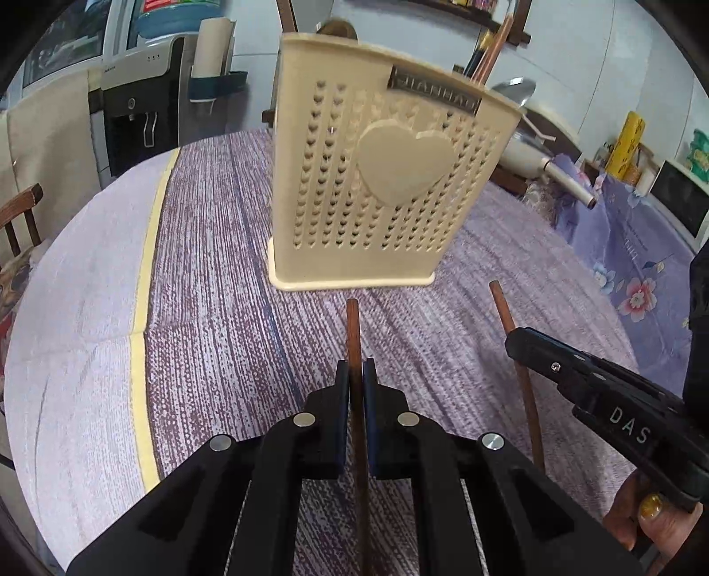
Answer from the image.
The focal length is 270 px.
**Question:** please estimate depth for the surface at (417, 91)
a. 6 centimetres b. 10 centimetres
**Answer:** b

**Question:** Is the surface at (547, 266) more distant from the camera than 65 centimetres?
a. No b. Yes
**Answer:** a

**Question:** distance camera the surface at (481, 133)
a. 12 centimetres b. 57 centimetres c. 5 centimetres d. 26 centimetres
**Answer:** a

